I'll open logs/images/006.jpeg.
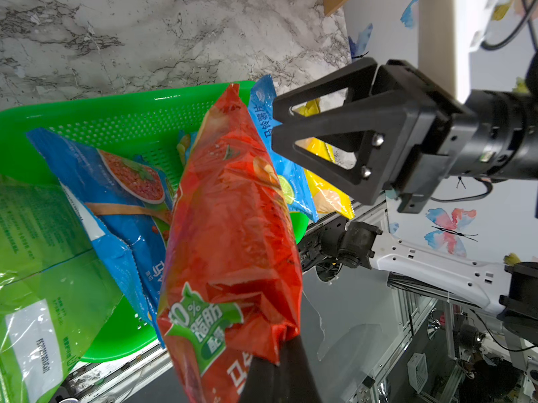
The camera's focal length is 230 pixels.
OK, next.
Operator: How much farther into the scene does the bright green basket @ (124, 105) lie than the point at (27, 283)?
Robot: Around 0.107 m.
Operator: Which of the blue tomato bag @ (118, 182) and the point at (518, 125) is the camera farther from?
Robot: The blue tomato bag @ (118, 182).
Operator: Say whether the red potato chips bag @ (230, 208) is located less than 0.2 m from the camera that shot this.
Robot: Yes.
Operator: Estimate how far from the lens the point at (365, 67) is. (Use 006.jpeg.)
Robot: Around 0.151 m.
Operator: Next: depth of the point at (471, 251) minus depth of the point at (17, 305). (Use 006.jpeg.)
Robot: Around 0.450 m.
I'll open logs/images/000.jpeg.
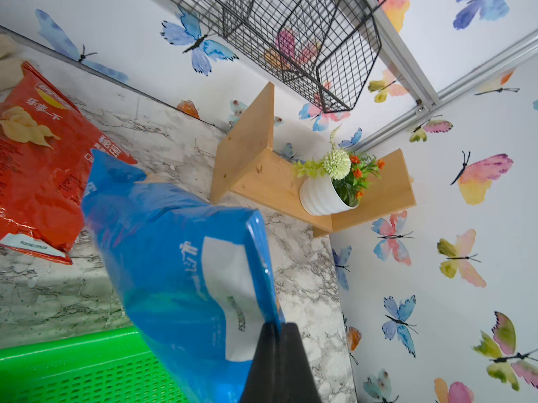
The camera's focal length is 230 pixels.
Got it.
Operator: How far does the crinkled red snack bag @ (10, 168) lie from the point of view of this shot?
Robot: Around 0.269 m.
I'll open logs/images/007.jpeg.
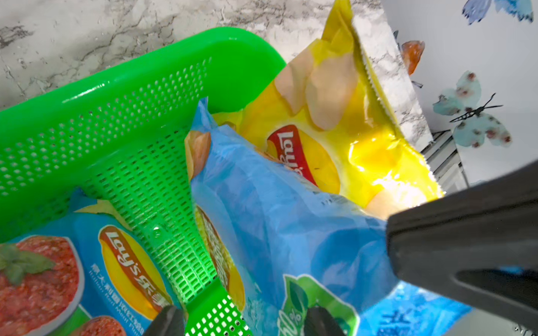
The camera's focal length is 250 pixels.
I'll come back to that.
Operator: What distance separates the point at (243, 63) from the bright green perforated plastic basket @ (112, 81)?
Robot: Around 0.122 m.
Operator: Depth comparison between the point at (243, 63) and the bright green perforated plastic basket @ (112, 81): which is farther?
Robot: The point at (243, 63).
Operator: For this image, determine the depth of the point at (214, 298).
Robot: Around 0.291 m.
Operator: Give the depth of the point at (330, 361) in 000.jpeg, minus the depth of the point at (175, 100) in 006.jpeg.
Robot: 0.292 m.
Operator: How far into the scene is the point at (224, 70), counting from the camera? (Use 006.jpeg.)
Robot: Around 0.431 m.
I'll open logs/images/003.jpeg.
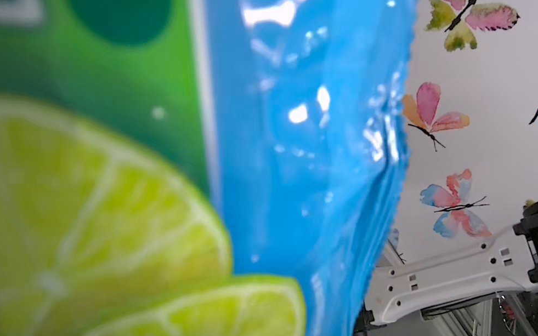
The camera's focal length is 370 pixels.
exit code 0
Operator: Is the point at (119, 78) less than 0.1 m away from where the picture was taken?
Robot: Yes.
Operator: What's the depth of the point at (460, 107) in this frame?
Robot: Around 0.594 m.
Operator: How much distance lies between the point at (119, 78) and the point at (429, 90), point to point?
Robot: Around 0.642 m.
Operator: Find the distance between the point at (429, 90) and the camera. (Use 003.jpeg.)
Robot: Around 0.612 m.
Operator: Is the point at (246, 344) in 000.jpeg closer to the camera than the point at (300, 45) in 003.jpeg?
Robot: No.
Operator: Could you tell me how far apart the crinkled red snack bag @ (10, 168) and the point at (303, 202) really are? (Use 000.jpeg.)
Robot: Around 0.508 m.
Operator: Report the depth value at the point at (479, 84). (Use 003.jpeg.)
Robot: Around 0.563 m.
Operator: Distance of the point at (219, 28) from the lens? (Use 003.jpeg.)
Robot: Around 0.053 m.
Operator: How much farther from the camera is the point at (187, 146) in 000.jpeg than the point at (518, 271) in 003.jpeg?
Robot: 0.207 m.
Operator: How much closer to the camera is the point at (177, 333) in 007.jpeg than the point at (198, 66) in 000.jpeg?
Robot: 0.393 m.
